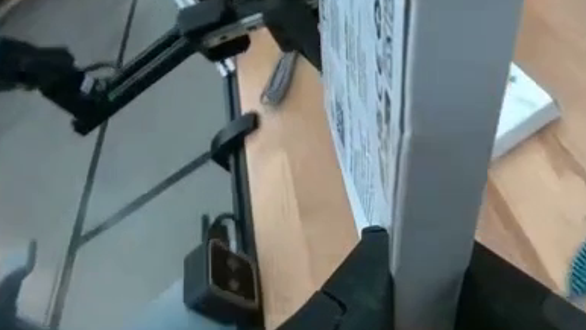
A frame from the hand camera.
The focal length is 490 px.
(1) Given the surface at (570,312) and the surface at (573,137), return the one closer to the camera.
Solution: surface at (570,312)
(2) Is the surface at (351,271) set back farther from the camera than the surface at (302,41)?
Solution: no
(3) Which is further off, the surface at (541,212) or the surface at (415,64)?
Solution: surface at (541,212)
(4) How far does the surface at (396,315) lie from the point of view of this shot? Answer in mm.
Solution: 84
(5) Please compute the straight-line distance between the surface at (573,137) and the surface at (302,41). Answer in mm.
Solution: 182
(6) Distance of the surface at (570,312) relative to the surface at (351,271)? Answer in mm.
Solution: 34
